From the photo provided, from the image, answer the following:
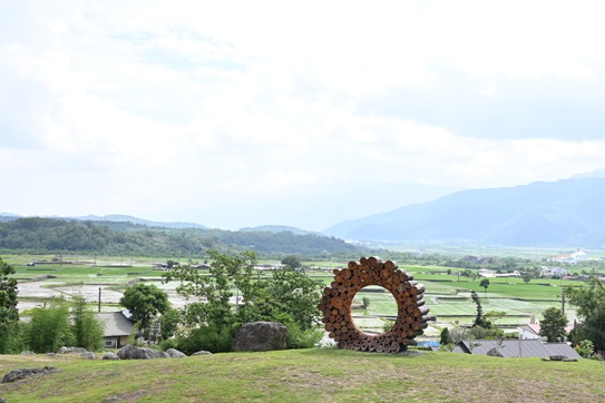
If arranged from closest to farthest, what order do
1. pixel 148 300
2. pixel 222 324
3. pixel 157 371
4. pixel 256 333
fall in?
pixel 157 371, pixel 256 333, pixel 222 324, pixel 148 300

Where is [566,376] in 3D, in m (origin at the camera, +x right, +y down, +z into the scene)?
(10.23, 6.82, 25.34)

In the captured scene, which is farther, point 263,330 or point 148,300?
point 148,300

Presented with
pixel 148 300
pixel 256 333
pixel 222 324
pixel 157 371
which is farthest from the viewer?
pixel 148 300

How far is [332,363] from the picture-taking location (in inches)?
1087

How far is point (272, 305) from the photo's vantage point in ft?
146

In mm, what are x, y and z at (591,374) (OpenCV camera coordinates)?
(11496, 6919, 25967)

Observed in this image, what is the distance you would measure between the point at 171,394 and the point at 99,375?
5.29 m

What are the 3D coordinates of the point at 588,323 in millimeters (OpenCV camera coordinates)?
(31018, 13249, 70922)

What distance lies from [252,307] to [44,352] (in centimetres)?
1320

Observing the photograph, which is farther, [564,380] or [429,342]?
[429,342]

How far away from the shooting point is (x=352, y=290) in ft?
107

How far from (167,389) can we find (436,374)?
996cm

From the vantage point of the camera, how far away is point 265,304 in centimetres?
4382

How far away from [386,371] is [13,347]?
27.1 meters

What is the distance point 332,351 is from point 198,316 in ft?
50.0

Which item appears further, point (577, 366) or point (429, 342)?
point (429, 342)

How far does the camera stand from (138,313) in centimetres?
6928

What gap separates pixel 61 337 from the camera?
4405 cm

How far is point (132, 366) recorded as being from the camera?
29382mm

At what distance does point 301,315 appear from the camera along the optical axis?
48.5m

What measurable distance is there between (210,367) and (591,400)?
47.8 feet

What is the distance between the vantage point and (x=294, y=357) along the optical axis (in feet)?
96.0
